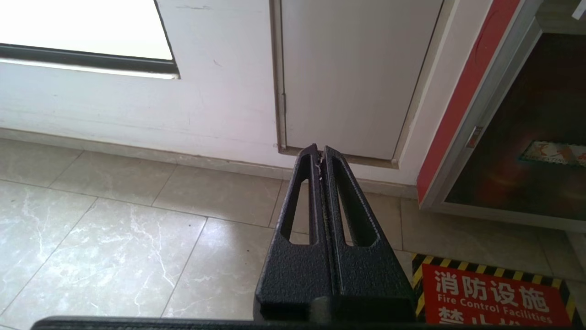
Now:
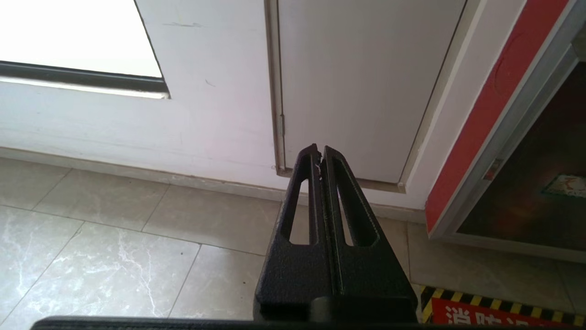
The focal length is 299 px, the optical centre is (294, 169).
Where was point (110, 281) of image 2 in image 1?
[123, 249]
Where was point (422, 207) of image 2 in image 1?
[414, 182]
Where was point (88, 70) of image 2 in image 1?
[103, 53]
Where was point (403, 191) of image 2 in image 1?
[396, 167]
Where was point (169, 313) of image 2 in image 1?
[179, 277]
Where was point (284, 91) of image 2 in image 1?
[286, 71]
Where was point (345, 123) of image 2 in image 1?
[342, 101]
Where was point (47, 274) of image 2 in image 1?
[65, 243]
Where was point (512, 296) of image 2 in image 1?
[496, 262]
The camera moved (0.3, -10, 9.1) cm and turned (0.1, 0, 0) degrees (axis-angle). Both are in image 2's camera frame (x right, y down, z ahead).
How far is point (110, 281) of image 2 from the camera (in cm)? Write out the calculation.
Same point in image 1: (123, 249)
Lens distortion: small
Corrected for the turn = (123, 249) rotated by (-0.1, 0, 0) degrees = (123, 250)
Disparity in y = 250 − 281 = -31 px
Pixels from centre = 250 − 169 = 81 px
Depth = (focal length × move down − pixels from centre × move ahead) / disparity = (299 × (-10) − 81 × 9.1) / (-31) = (-2990 − 737.1) / (-31) = -3727.1 / (-31) = 120.2 cm
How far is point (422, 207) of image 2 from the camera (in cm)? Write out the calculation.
Same point in image 1: (414, 182)
Lens distortion: small
Corrected for the turn = (414, 182) rotated by (-0.1, 0, 0) degrees = (414, 183)
Disparity in y = 183 − 207 = -24 px
Pixels from centre = 183 − 169 = 14 px
Depth = (focal length × move down − pixels from centre × move ahead) / disparity = (299 × (-10) − 14 × 9.1) / (-24) = (-2990 − 127.4) / (-24) = -3117.4 / (-24) = 129.9 cm
